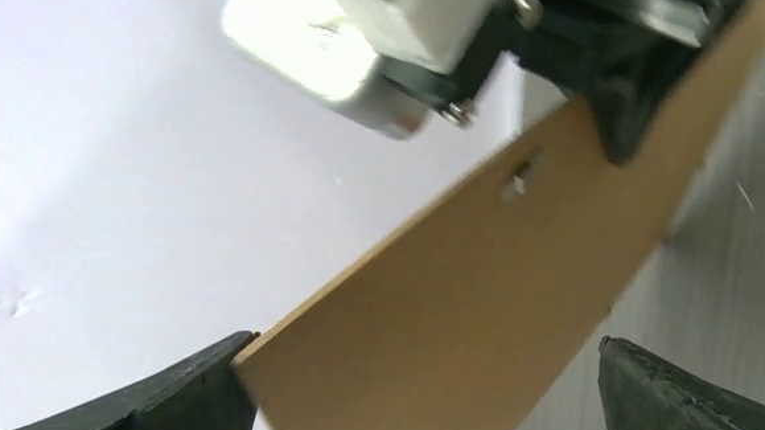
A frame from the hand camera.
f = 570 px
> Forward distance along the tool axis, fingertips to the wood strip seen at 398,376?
1.4cm.
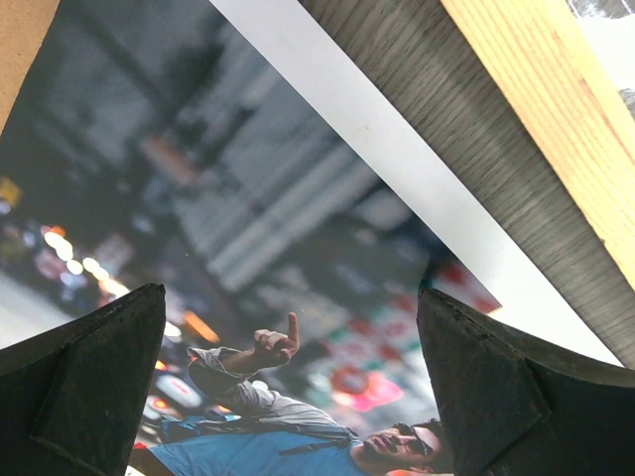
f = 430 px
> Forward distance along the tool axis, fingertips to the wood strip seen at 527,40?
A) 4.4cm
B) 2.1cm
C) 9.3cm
B
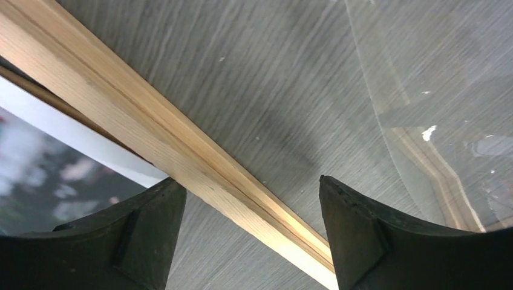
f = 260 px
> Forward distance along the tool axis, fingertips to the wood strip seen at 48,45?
0.6cm.
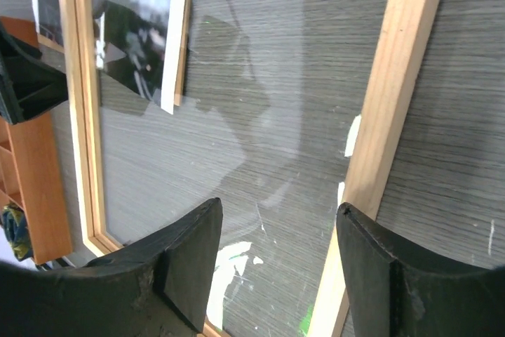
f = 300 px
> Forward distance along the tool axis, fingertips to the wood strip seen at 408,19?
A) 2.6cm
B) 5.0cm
B
